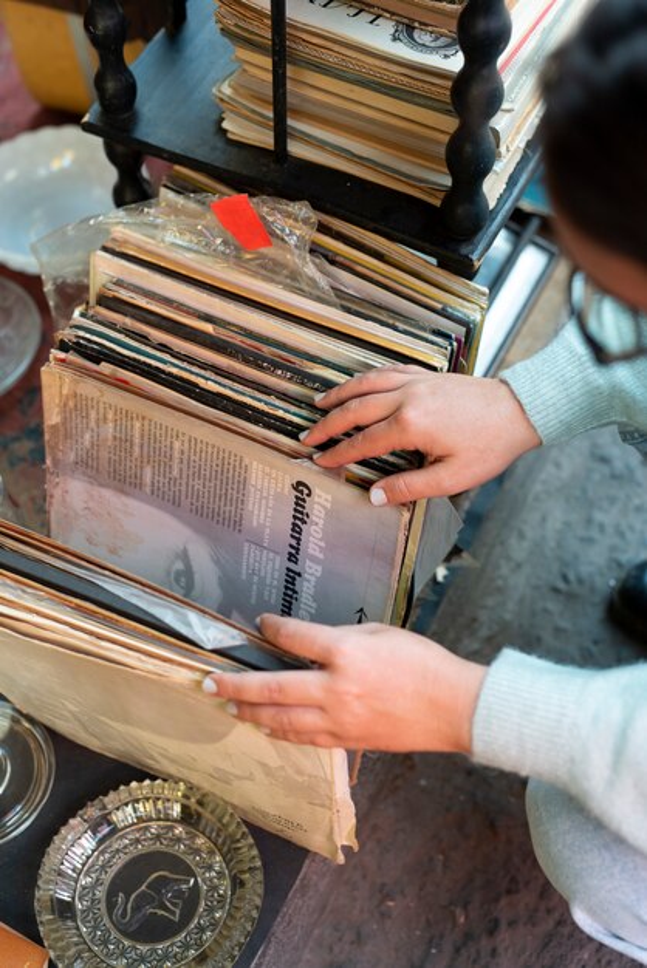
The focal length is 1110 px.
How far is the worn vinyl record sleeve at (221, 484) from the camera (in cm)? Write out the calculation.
Edge pixels: (45, 445), (396, 590)
Real span ≈ 36.4 cm
Span in pixels = √((396 - 45)² + (590 - 445)²) = 380 px
Distance = focal length × real span / span in pixels = 1110 × 36.4 / 380 = 106.3 cm
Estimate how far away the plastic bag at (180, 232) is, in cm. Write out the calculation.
Edge pixels: (32, 255), (314, 230)
Real span ≈ 27.7 cm
Span in pixels = √((314 - 32)² + (255 - 230)²) = 283 px
Distance = focal length × real span / span in pixels = 1110 × 27.7 / 283 = 108.6 cm
